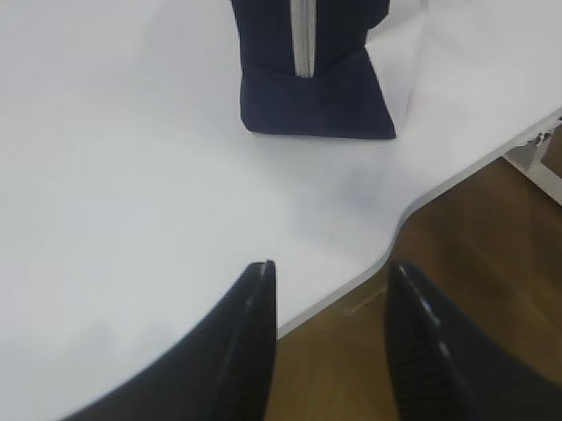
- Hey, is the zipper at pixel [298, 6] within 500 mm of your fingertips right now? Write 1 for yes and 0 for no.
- 1
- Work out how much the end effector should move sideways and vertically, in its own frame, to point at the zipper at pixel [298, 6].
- left 19 mm, up 55 mm
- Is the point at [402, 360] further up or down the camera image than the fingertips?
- down
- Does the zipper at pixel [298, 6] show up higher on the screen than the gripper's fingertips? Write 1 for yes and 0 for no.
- 1
